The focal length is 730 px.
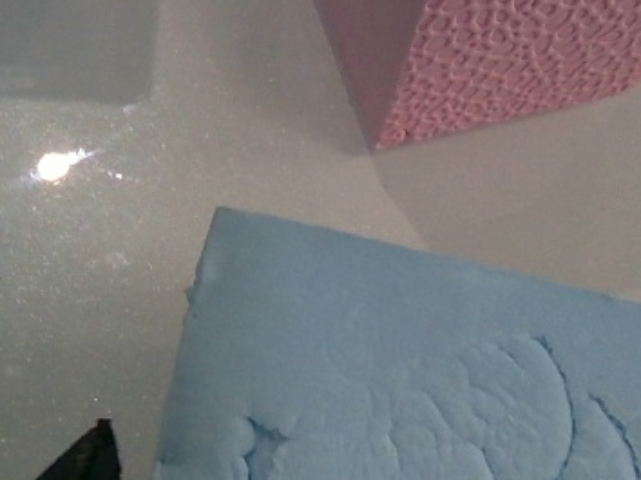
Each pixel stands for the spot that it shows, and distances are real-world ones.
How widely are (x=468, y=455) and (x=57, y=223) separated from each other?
0.326ft

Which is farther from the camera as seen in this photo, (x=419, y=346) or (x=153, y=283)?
(x=153, y=283)

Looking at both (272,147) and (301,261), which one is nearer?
(301,261)

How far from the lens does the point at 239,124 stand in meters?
0.152

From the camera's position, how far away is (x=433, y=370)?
0.231ft

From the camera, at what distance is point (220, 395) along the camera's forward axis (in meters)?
0.066

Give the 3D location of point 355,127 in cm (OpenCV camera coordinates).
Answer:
(0.7, -2.4, 15.5)

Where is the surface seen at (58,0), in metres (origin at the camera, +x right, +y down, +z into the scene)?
(-0.058, -0.053, 0.158)

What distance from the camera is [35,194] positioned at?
141 mm

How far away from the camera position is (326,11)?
0.518 ft

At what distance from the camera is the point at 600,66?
0.143 m

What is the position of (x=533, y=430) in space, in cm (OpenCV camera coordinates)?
(2.0, 1.8, 7.0)

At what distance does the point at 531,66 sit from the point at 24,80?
0.334 ft

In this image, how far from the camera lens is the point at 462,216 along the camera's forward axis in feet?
0.489

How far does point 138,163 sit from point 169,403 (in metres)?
0.089

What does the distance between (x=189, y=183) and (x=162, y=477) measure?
0.089m

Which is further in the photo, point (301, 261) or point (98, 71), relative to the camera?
point (98, 71)

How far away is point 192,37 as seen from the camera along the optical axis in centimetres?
15.9

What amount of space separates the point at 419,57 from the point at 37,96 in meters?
0.081

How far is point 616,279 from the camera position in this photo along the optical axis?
148 mm

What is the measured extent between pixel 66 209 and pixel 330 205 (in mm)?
52
